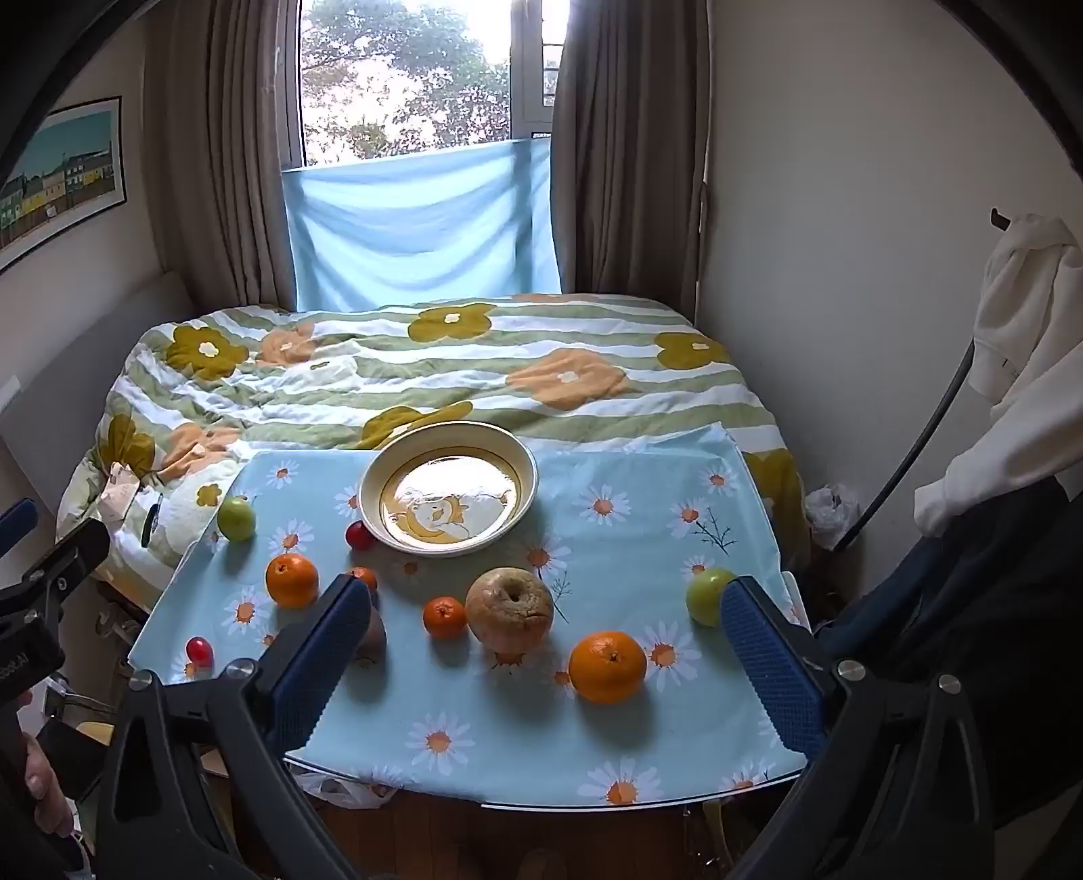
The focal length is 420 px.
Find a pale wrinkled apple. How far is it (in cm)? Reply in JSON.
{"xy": [510, 610], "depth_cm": 30.0}
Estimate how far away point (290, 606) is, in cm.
33.5
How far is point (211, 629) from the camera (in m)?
0.316
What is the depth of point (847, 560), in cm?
75.9
